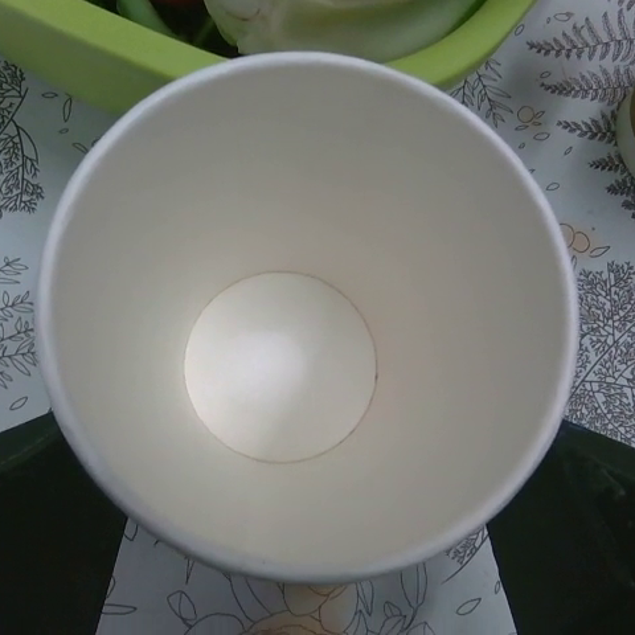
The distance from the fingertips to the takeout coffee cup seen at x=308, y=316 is 2 cm.
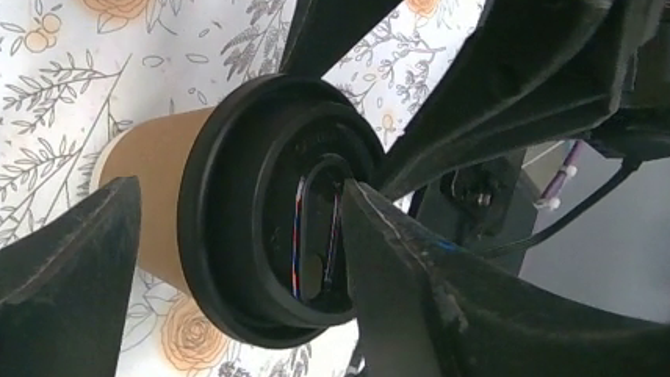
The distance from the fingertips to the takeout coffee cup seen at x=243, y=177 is 2 cm.
